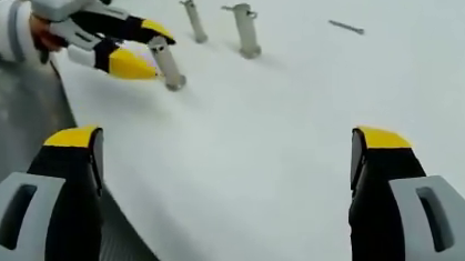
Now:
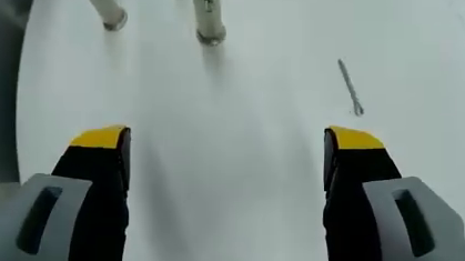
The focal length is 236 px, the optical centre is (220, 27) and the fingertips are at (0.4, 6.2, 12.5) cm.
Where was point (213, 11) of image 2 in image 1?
[253, 18]
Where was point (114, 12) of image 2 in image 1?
[175, 77]
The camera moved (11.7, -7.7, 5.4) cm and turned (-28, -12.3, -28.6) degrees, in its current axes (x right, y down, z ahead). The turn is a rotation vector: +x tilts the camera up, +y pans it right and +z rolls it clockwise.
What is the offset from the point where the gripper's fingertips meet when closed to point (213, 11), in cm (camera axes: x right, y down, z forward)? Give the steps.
Same point in image 1: (253, 18)
Lens distortion: small
Corrected for the turn = (253, 18) rotated by (28, 12.3, 28.6) degrees = (347, -73)
Disparity in x = 347 − 213 = 134 px
Pixels from centre = 347 − 220 = 127 px
Depth = (focal length × move right − pixels from centre × move ahead) ÷ disparity = (236 × 11.7 − 127 × 5.4) ÷ 134 = (2761.2 − 685.8) ÷ 134 = 2075.4 ÷ 134 = 15.5 cm
Right of the camera = (x − centre x) × depth ÷ focal length = (213 − 220) × 15.5 ÷ 236 = -0.5 cm
Down from the camera = (y − centre y) × depth ÷ focal length = (11 − 27) × 15.5 ÷ 236 = -1.1 cm
Offset = (right, down, depth) − fingertips = (-0.5, -1.1, 15.5) − (0.4, 6.2, 12.5) = (-0.9, -7.3, 3.0) cm
Would the fingertips close on that exact spot? no
